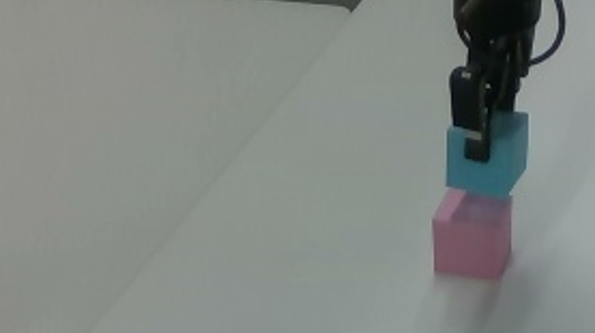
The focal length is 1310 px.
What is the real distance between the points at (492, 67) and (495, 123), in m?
0.11
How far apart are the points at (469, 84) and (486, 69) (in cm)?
2.8
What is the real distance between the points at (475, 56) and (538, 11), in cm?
6.3
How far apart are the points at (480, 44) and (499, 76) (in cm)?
3.9
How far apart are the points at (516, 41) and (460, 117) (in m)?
0.08
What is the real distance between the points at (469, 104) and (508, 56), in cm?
5.4
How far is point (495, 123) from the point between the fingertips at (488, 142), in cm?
2.9
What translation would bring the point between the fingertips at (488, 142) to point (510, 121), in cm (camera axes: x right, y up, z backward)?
2.1, 2.1, -0.9
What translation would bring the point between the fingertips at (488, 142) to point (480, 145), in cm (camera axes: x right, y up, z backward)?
-1.3, -0.7, 4.3
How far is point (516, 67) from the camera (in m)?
1.16
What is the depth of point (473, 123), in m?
1.13
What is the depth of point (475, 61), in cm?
110.8
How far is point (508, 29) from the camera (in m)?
1.09
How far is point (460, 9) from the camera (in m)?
1.10
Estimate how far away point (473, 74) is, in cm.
109.5
